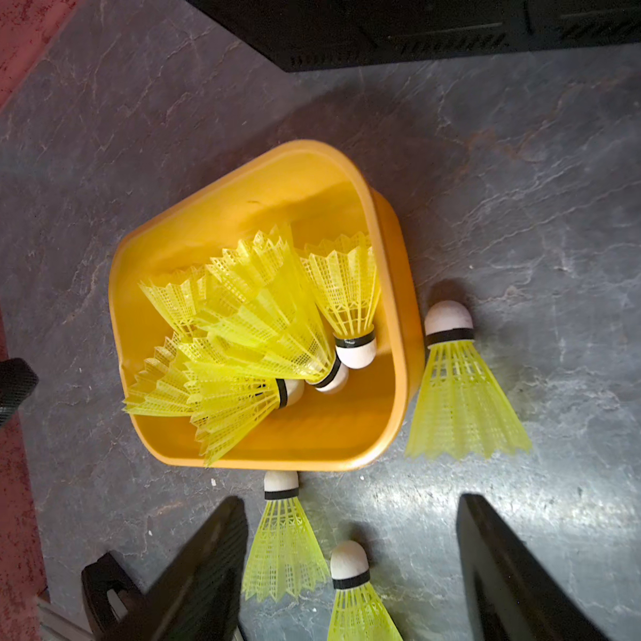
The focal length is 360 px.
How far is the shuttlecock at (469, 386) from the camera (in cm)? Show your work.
Actual size ≈ 6.7 cm
Edges: (468, 453), (471, 319)
Size in pixels = √((471 − 468)² + (453 − 319)²) = 134 px
Distance from the camera = focal length × actual size ÷ size in pixels = 360 × 6.7 ÷ 134 = 18.0 cm
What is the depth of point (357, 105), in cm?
23.9
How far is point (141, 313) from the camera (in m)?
0.304
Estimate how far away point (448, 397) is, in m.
0.181
